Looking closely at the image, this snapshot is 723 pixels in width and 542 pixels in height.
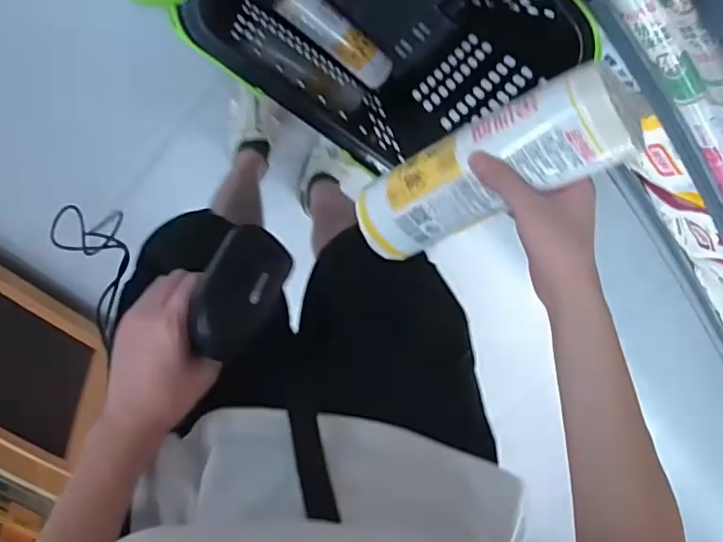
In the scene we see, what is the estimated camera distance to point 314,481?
415mm

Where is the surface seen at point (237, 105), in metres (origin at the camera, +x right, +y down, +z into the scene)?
(-0.235, -0.321, 1.084)

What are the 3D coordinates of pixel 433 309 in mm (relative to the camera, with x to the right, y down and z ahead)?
(84, 45, 688)

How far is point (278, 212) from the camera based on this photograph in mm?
1103

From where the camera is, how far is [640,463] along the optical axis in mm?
363

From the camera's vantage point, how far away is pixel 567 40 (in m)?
0.785

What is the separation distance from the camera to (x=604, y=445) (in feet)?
1.233

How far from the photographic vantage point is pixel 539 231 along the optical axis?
413mm

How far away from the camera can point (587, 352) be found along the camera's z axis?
394mm

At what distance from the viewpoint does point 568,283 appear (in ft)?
1.337

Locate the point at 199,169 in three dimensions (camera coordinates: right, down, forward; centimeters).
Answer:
(-31.2, -20.2, 110.4)

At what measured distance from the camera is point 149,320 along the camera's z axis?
16.43 inches
